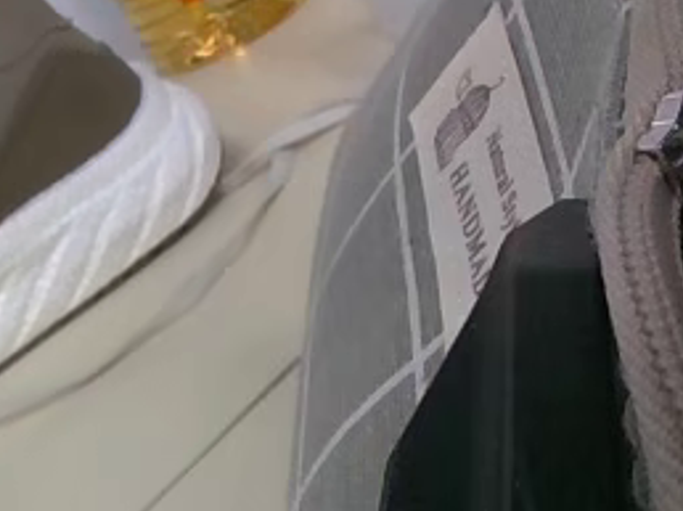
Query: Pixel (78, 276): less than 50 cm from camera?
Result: Yes
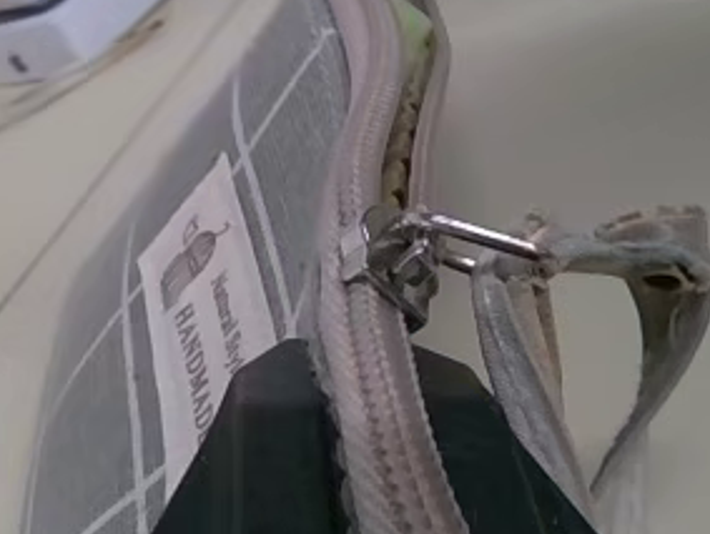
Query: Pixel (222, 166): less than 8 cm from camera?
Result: No
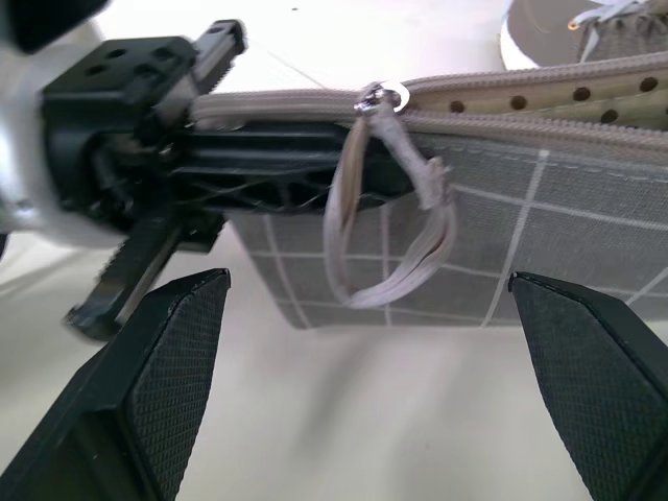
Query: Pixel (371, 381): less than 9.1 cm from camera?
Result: No
